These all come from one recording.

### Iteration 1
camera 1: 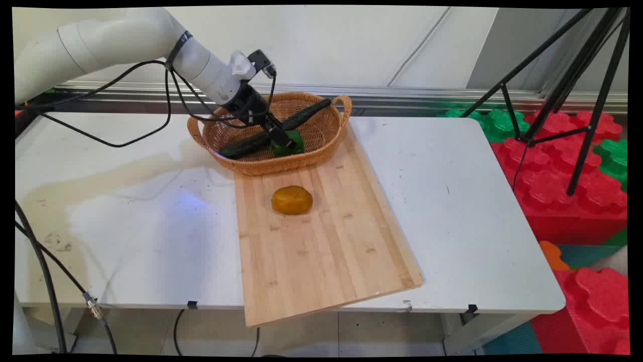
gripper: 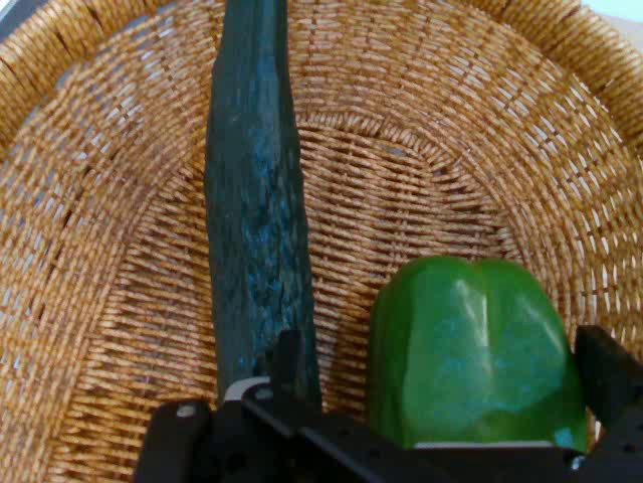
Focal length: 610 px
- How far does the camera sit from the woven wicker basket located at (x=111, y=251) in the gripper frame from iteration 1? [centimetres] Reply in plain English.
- Somewhere near 25.0 cm.

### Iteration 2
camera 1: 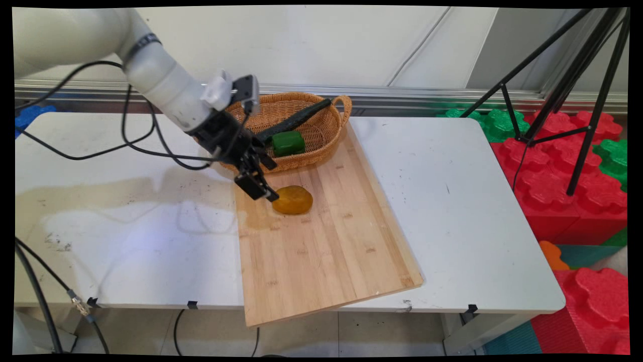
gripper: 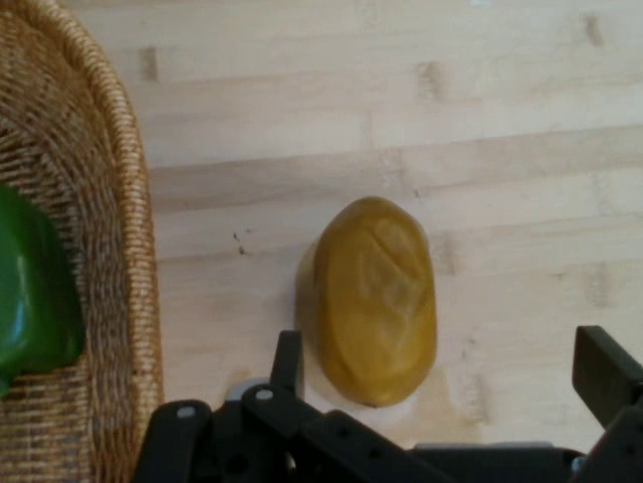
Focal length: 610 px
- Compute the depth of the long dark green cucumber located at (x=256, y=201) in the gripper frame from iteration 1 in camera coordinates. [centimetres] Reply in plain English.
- The depth is 19.8 cm.
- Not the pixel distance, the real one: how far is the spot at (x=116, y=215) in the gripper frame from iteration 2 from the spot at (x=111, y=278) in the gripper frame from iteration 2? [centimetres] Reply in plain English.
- Looks like 3.0 cm.
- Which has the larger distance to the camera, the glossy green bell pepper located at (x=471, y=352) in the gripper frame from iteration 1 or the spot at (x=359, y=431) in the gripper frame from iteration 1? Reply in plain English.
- That would be the glossy green bell pepper located at (x=471, y=352) in the gripper frame from iteration 1.
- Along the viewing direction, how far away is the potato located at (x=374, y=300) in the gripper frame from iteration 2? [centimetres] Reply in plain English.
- About 24.7 cm.
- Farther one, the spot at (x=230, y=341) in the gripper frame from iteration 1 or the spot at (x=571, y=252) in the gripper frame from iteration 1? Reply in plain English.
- The spot at (x=571, y=252) in the gripper frame from iteration 1 is deeper.
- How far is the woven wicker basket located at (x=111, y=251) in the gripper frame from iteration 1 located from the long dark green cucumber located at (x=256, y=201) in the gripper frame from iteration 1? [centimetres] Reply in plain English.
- I'd say 8.5 cm.
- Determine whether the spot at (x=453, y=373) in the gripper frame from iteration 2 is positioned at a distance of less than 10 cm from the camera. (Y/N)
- N
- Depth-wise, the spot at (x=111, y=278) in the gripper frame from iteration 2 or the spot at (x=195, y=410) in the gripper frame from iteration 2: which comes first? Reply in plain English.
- Pretty sure it's the spot at (x=195, y=410) in the gripper frame from iteration 2.
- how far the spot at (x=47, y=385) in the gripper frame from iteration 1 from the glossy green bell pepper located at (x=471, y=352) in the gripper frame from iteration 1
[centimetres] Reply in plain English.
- It comes to 15.7 cm.
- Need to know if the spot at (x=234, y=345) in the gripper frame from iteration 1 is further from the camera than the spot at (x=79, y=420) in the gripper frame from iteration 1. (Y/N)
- N
